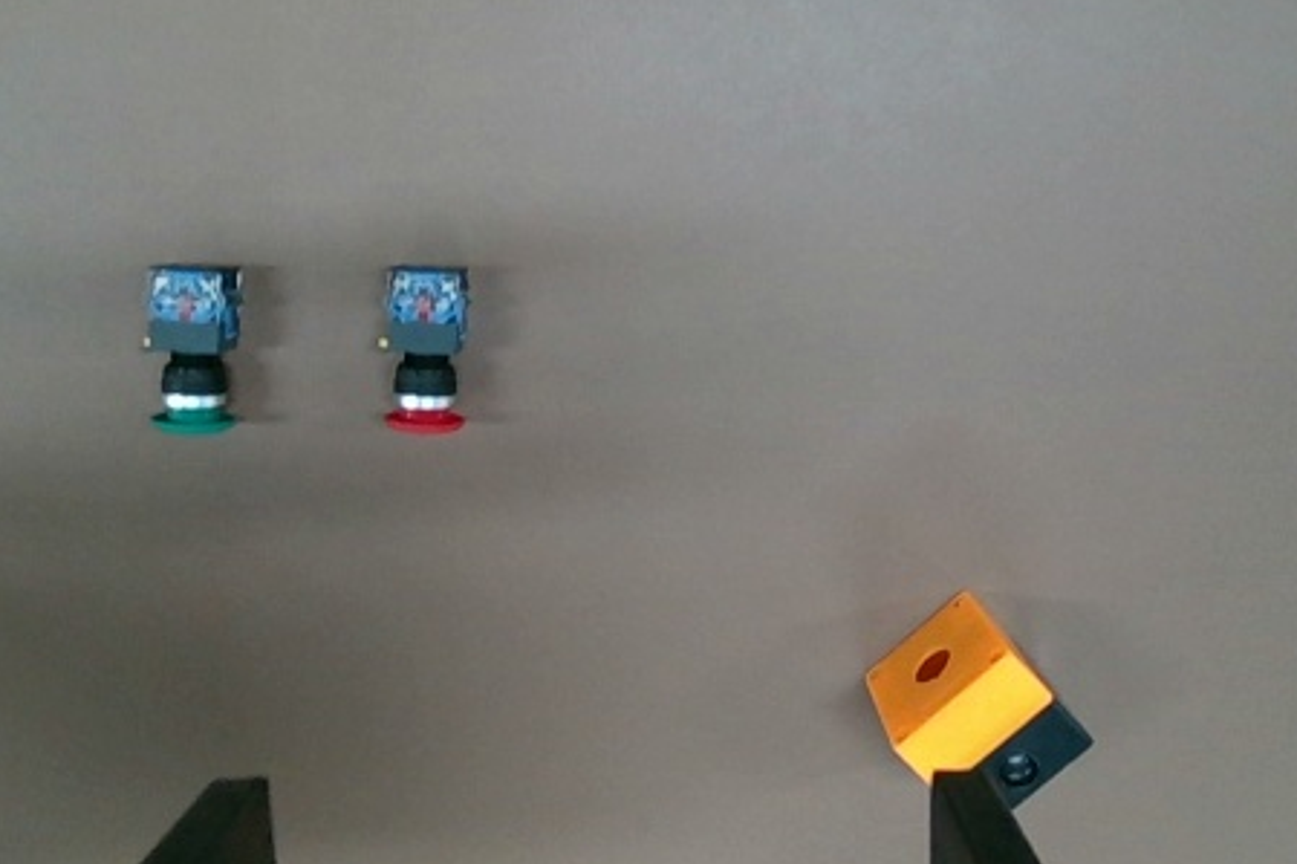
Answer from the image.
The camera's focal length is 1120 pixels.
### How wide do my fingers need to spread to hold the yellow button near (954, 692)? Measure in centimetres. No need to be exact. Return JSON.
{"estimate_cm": 7}

